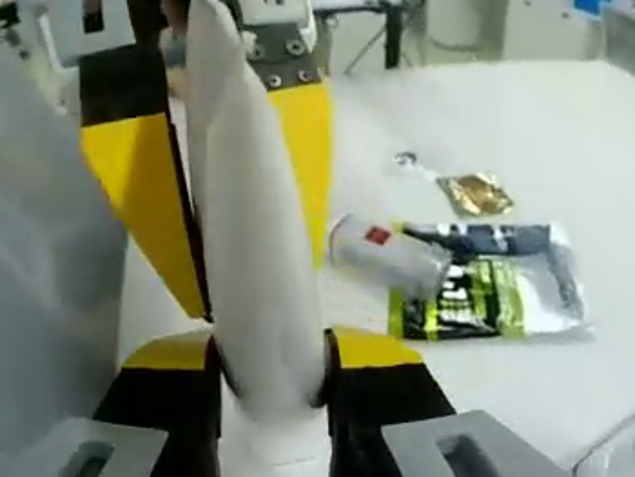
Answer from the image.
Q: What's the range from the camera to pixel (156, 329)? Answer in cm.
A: 23.6
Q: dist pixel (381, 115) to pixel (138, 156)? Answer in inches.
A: 17.7
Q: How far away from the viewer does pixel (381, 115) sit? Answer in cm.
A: 48.4
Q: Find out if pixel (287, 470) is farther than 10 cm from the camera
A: Yes
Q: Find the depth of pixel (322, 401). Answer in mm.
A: 94
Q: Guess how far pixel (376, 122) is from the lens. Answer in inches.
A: 18.4
